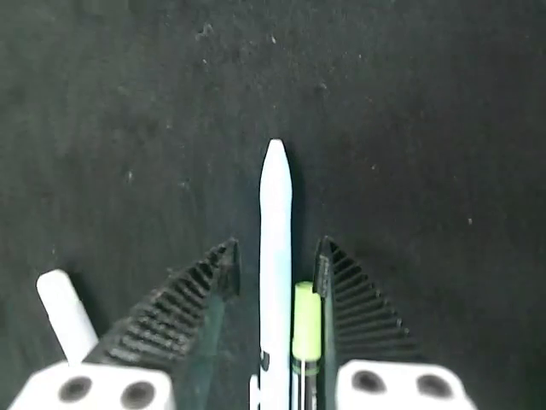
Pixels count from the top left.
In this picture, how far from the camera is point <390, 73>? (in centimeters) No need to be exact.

13 cm

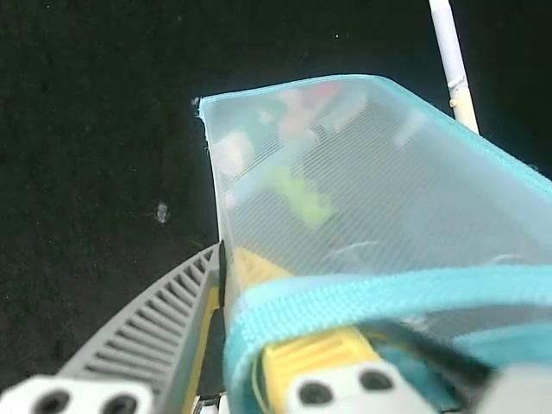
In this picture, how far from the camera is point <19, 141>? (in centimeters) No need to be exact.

28 cm

